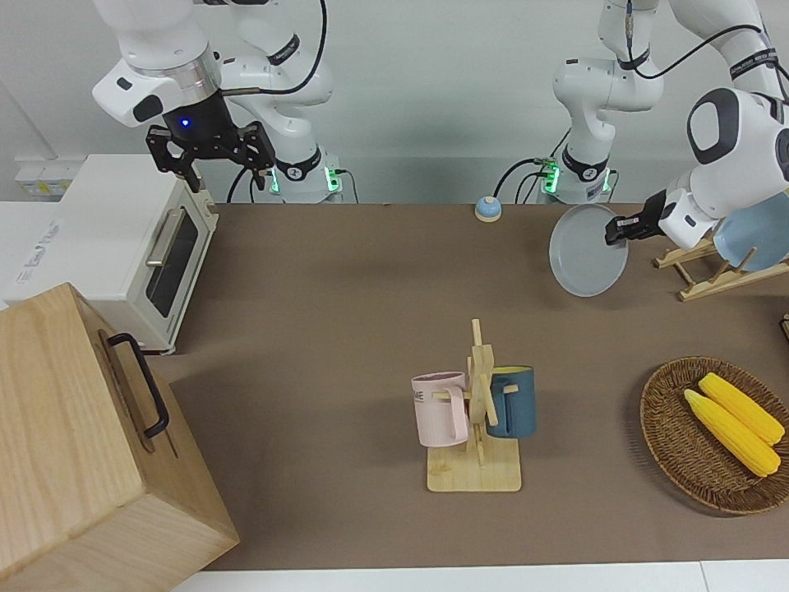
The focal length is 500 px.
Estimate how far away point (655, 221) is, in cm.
84.5
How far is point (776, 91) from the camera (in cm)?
77.9
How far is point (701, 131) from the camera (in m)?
0.74
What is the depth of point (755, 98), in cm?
72.6
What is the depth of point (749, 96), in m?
0.72
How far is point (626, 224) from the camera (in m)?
0.88
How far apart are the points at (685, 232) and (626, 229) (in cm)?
15.3
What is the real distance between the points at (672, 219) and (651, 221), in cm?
7.8
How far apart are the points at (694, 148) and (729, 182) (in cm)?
7.7
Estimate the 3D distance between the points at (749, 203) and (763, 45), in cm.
26.8
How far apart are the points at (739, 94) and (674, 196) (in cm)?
16.1
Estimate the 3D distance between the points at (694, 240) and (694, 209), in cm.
4.8
